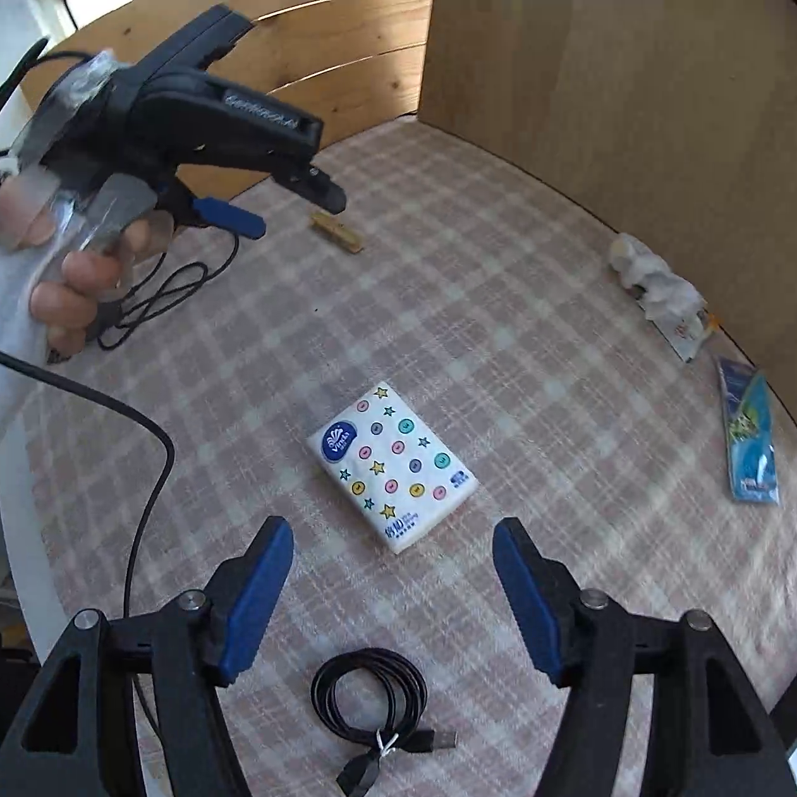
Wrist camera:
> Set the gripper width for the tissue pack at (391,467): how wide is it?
Just about 51 mm.
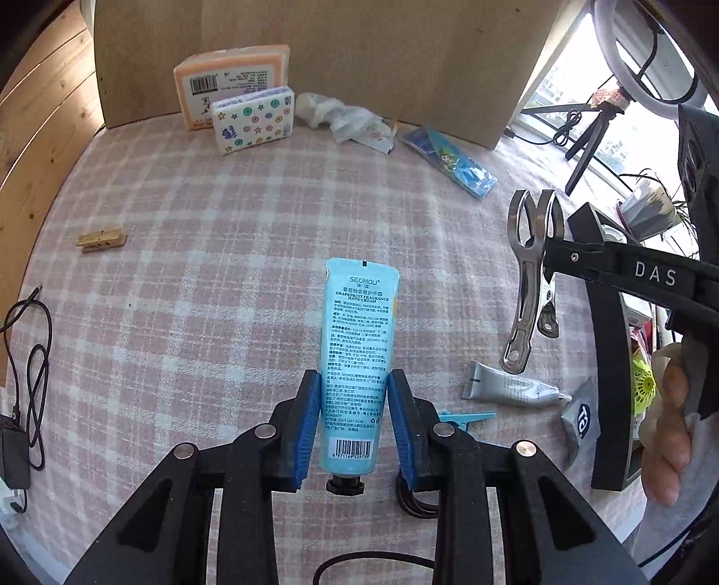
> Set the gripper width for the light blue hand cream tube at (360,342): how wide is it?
Just about 29 mm.
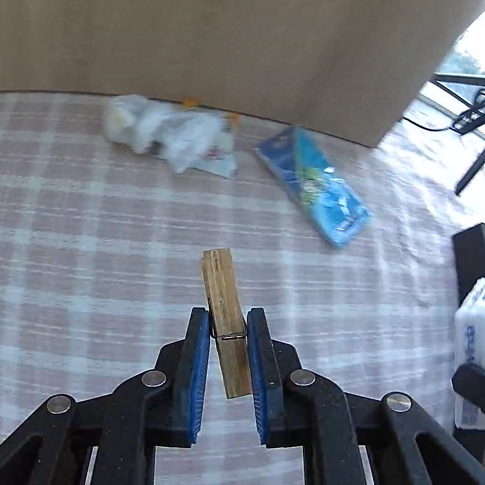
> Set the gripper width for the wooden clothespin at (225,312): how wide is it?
Just about 10 mm.
